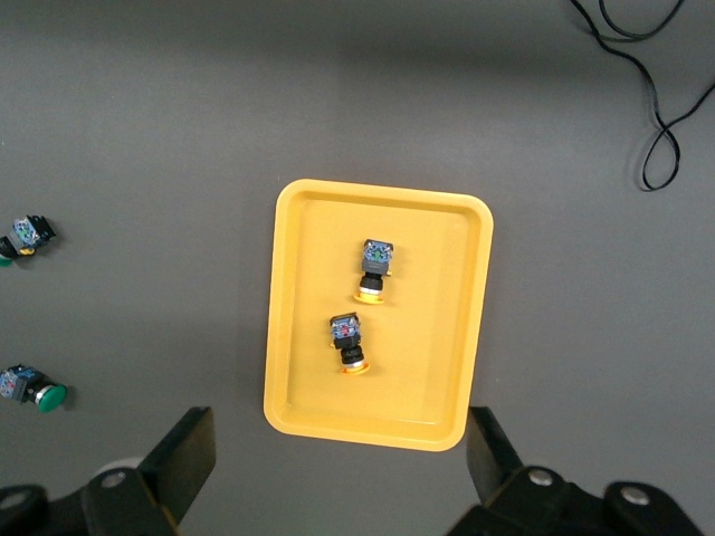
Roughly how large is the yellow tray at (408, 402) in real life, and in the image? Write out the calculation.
Physical span ≈ 33.1 cm
Edges: (361, 441), (387, 188)
Apparent span = sqrt((387 - 361)^2 + (441 - 188)^2) = 254 px
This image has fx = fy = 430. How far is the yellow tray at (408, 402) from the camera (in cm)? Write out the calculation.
Distance from the camera = focal length * physical span / apparent span = 430 * 33.1 / 254 = 56.0 cm
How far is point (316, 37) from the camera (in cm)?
53.3
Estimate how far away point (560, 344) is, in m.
0.563
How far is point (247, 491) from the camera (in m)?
0.623
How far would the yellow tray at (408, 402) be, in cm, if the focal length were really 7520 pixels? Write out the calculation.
Distance from the camera = focal length * physical span / apparent span = 7520 * 33.1 / 254 = 980.0 cm
